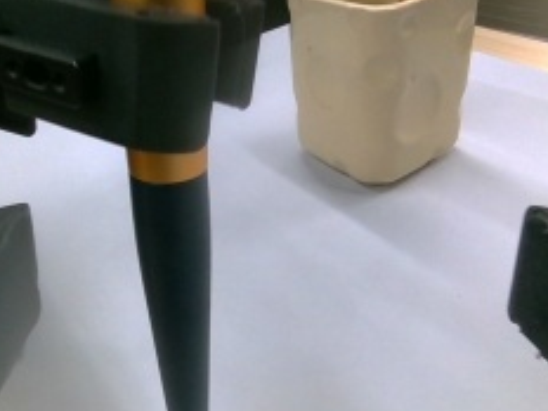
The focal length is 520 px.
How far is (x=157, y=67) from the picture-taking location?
0.068 m

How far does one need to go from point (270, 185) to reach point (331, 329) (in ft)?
0.382

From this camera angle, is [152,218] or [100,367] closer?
[152,218]

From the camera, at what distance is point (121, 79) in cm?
7.0

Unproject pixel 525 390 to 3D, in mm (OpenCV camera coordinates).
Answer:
(93, 69, 203)

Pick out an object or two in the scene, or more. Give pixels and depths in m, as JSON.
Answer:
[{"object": "cup", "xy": [381, 74], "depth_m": 0.261}, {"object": "brush", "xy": [168, 251], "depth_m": 0.092}]

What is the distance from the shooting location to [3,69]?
7.3 cm

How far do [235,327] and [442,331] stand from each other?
3.53 inches

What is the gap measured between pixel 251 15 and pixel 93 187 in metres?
0.279

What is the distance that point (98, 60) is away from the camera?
0.070m

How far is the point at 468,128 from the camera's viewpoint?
35.3 cm

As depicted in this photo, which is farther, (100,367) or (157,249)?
(100,367)

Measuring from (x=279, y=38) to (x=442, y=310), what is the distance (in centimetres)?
37.3

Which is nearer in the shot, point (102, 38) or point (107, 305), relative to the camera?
point (102, 38)

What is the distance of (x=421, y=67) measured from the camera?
268mm

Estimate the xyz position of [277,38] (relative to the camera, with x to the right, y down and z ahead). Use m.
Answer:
(0.003, -0.173, 0.530)

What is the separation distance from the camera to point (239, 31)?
87 millimetres

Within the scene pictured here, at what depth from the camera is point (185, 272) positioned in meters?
0.095
